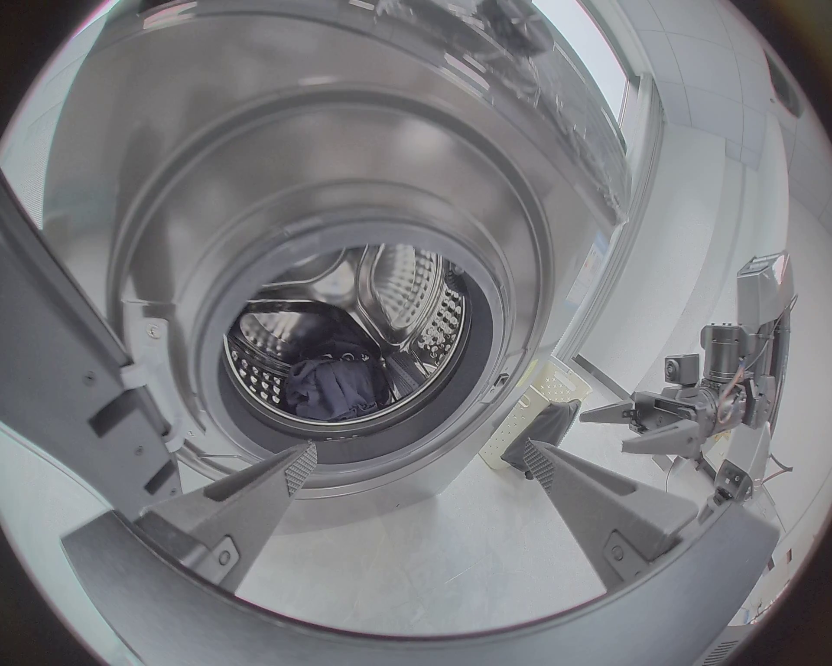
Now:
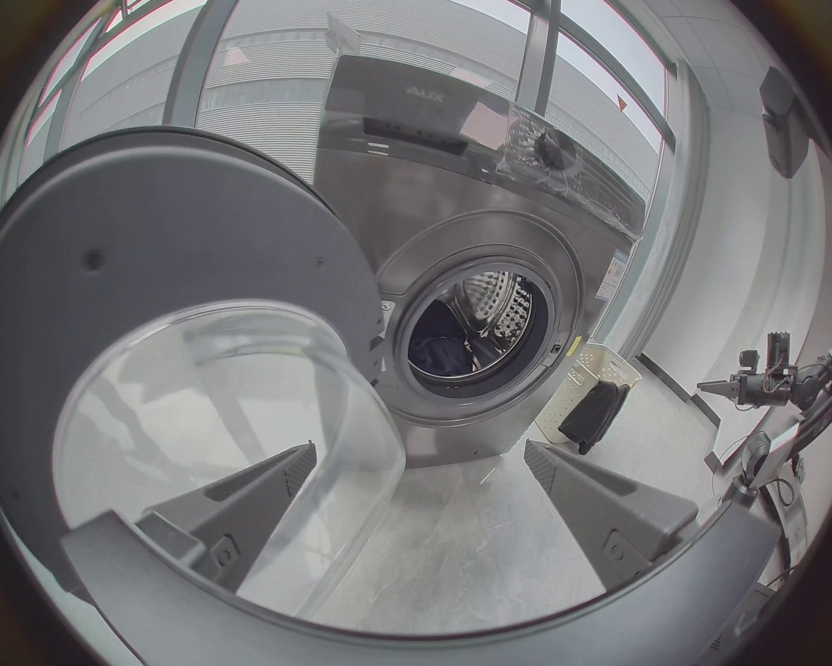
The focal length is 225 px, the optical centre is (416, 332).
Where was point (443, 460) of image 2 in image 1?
[359, 515]
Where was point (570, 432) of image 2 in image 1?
[516, 461]
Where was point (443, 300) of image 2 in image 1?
[341, 305]
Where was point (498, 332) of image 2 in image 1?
[422, 345]
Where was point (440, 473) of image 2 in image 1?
[355, 531]
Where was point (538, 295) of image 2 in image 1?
[476, 295]
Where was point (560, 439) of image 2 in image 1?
[505, 467]
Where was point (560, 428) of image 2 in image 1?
[504, 457]
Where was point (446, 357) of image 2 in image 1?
[340, 390]
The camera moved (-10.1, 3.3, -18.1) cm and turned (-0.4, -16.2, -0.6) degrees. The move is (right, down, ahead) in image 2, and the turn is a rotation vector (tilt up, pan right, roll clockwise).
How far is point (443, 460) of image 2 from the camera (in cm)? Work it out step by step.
Match in image 1: (359, 515)
Lens distortion: too large to triangulate
Estimated depth ≈ 61.4 cm
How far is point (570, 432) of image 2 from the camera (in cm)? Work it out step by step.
Match in image 1: (516, 461)
Lens distortion: too large to triangulate
Estimated depth ≈ 65.9 cm
